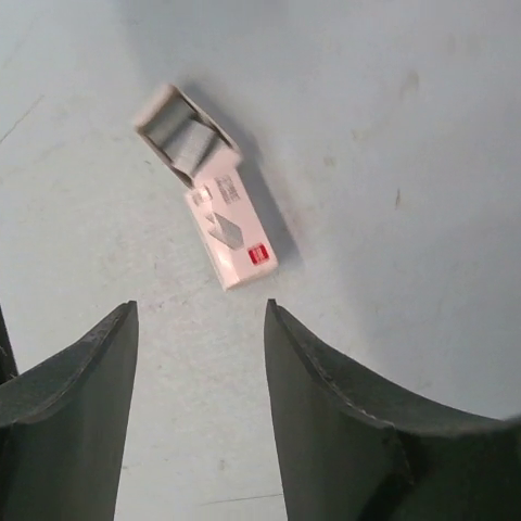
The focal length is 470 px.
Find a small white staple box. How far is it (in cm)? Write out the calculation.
Location: (189, 141)
Endpoints: (161, 91), (262, 275)
Apparent size = sqrt((262 - 161)^2 + (275 - 91)^2) = 210 px
Actual size: about 10.9 cm
Depth = focal length * actual size / apparent size = 470 * 10.9 / 210 = 24.4 cm
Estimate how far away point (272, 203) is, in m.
0.24
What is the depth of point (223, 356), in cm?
25.0
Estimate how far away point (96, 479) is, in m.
0.09
